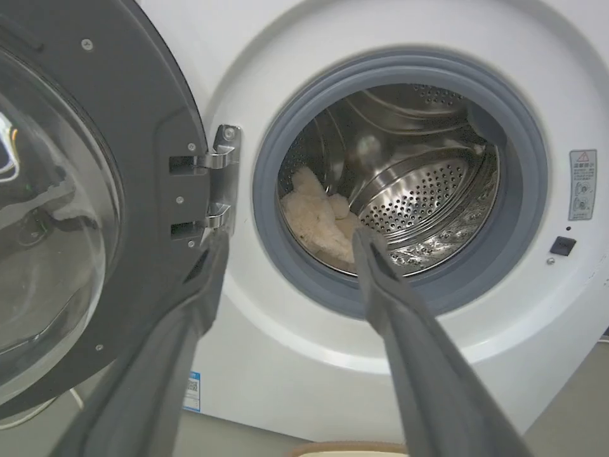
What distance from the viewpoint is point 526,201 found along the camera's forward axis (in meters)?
0.346

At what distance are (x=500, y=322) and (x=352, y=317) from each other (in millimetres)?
196

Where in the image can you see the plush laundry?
(316, 219)

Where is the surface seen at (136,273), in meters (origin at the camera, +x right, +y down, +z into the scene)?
(-0.180, 0.048, 0.327)

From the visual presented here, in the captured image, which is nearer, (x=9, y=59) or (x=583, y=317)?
(x=9, y=59)

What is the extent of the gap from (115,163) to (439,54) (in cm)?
32.4

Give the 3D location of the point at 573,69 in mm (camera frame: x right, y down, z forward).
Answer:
(256, -151, 285)

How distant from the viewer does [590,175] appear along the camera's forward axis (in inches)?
12.88

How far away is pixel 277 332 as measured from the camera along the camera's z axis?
0.464m

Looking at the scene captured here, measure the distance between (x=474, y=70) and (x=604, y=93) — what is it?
125mm

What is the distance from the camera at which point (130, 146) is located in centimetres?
27.0

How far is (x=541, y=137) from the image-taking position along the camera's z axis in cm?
32.1

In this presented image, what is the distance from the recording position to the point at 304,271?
435 millimetres

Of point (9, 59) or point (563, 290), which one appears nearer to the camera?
point (9, 59)

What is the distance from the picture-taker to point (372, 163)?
72.7cm

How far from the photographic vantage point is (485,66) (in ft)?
0.983

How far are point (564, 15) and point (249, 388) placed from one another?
1.997 feet

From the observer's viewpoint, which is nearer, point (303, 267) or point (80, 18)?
point (80, 18)
